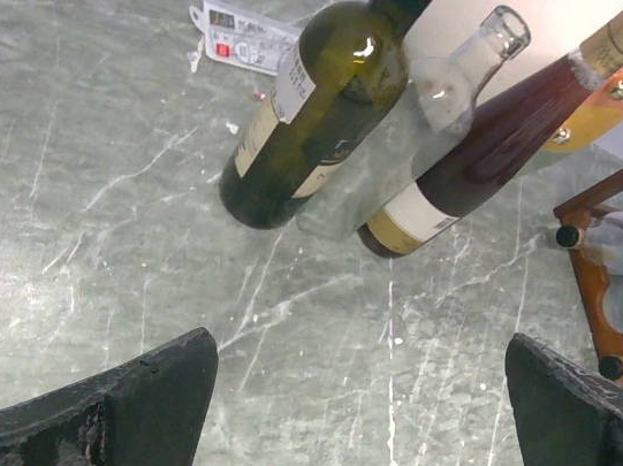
Someone behind the camera is looking at the uncorked dark wine bottle at 522,117. Which way should they turn their head to see the dark green bottle at 342,79, left or right?
a) right b) left
b

If a scanner moves across this frame left to right, which of the uncorked dark wine bottle at 522,117 or the dark green bottle at 342,79 gets scanned earlier?
a) the uncorked dark wine bottle b) the dark green bottle
b

